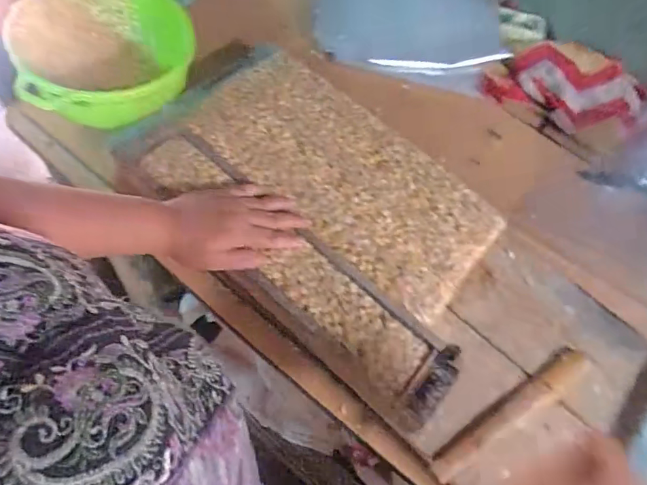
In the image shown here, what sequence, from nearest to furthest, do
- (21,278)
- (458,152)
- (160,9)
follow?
1. (21,278)
2. (160,9)
3. (458,152)

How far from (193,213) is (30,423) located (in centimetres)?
29.0

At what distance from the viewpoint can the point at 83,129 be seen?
0.574 meters

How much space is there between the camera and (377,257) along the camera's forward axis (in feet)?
1.683

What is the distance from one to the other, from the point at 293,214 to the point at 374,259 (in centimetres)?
10.0

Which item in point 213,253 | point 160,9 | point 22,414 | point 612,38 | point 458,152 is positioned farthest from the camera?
point 612,38

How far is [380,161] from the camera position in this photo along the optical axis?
1.893 ft

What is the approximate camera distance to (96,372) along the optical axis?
208mm

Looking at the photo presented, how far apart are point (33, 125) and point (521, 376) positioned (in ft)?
2.148

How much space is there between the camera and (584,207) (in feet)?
2.316

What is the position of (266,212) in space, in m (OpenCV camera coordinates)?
(-0.061, -0.031, 0.489)

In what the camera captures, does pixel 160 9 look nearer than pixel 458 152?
Yes

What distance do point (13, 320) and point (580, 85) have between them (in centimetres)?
84.1

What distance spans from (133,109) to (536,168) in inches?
23.20

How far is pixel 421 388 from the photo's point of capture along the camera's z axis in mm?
455

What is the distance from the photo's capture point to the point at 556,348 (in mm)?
535

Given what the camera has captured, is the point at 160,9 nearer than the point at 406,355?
No

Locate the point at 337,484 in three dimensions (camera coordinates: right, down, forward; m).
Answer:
(0.033, 0.583, 1.125)

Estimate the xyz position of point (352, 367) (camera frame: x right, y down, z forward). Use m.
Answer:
(0.028, 0.124, 0.464)

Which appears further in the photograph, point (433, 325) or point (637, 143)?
point (637, 143)

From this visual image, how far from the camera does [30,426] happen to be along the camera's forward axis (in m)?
0.179

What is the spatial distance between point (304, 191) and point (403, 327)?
0.185m

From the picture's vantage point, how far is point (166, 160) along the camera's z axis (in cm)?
51.3
